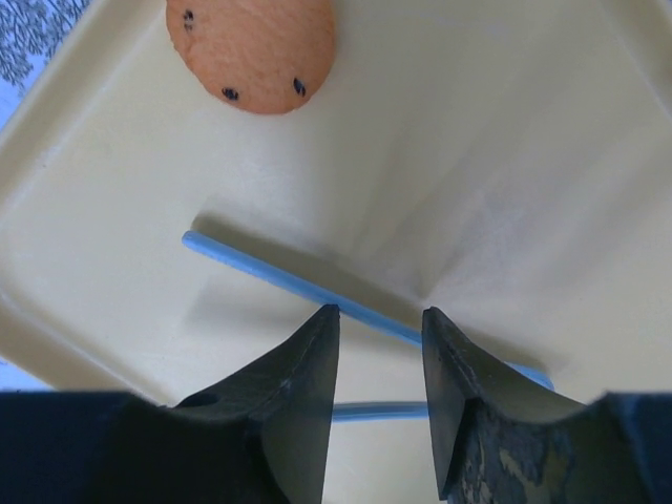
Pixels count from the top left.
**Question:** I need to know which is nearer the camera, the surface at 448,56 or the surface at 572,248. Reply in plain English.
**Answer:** The surface at 448,56, I think.

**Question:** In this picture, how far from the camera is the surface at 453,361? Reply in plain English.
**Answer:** Estimated at 9.1 cm.

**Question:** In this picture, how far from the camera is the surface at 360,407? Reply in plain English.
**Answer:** Somewhere near 18.2 cm.

